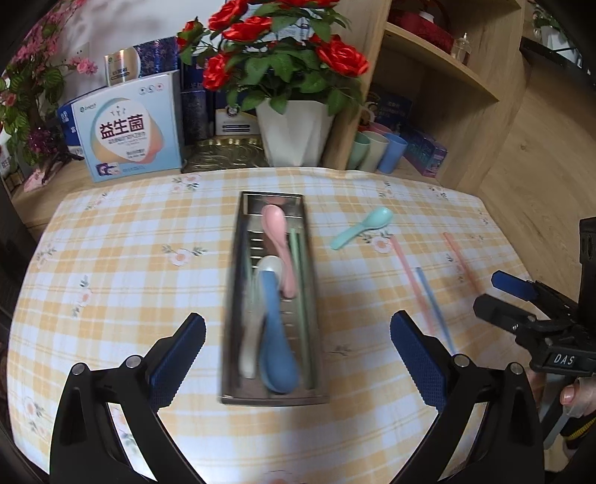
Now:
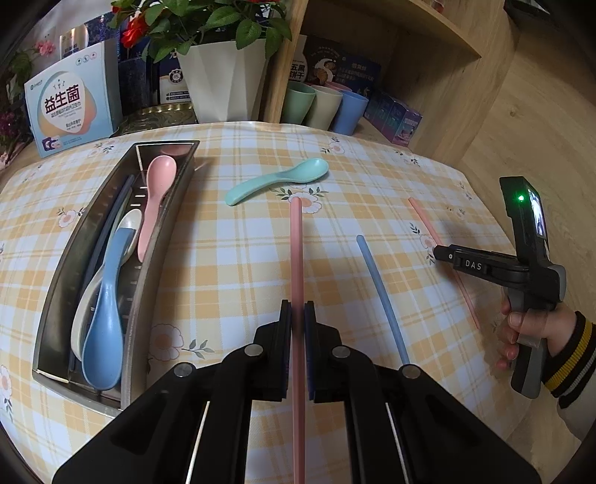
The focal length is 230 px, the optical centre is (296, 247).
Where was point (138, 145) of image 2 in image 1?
[245, 194]
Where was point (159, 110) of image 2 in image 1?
[218, 143]
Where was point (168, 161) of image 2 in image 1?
[277, 211]
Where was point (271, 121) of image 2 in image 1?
[338, 169]
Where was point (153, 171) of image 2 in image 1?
[267, 219]
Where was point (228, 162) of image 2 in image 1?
[318, 210]
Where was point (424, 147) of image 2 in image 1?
[449, 178]
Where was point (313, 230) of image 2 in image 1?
[390, 265]
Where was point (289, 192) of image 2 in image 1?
[369, 236]
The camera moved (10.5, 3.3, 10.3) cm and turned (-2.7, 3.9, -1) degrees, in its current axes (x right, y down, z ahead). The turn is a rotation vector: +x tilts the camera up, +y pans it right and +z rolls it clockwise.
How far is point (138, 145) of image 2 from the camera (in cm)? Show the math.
In image 1: (245, 194)
Lens distortion: too large to triangulate
Depth ≈ 21.8 cm
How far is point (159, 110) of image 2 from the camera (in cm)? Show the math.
In image 1: (218, 143)
Lens distortion: too large to triangulate
Depth ≈ 43.4 cm
